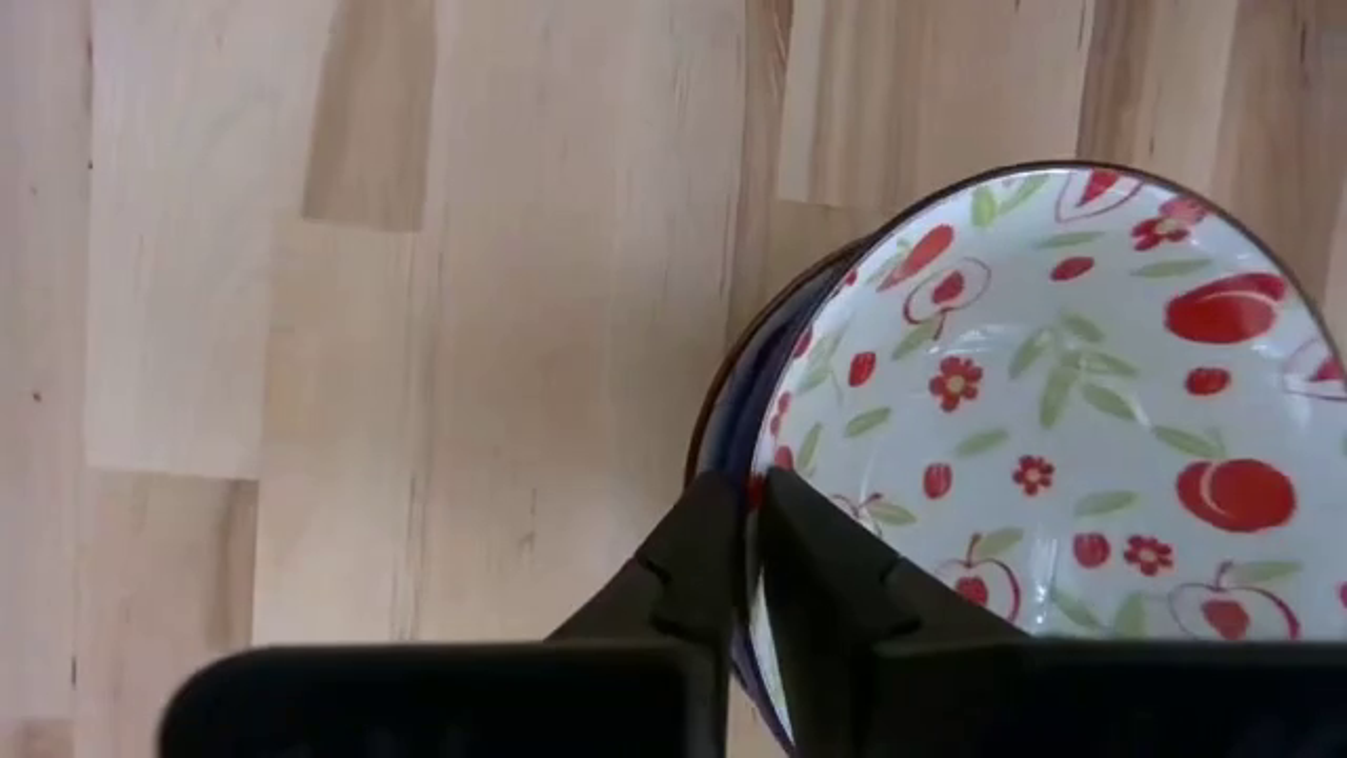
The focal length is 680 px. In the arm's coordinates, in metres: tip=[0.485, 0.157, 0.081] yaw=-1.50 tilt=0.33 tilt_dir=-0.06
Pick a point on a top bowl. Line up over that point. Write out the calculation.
Top bowl: pixel (1011, 422)
Going straight down, the gripper lands at: (709, 436)
Gap right in the picture ≈ 0.062 m
Gap up in the picture ≈ 0.009 m
Picture right, in the arm's axes = (cos(yaw), sin(yaw)) = (cos(-1.50), sin(-1.50)) = (0.071, -0.997)
Picture up, in the arm's axes = (-sin(yaw), cos(yaw)) = (0.997, 0.071)
Move = gap right × picture right + gap up × picture up = 0.062 × (0.071, -0.997) + 0.009 × (0.997, 0.071) = (0.013, -0.061) m
Target = tip + move = (0.485, 0.157) + (0.013, -0.061) = (0.498, 0.096) m
Distance to move = √(0.013² + (-0.061)²) = 0.062 m
Already lined up (within 0.02 m)? 0.062 ≥ 0.02, so no
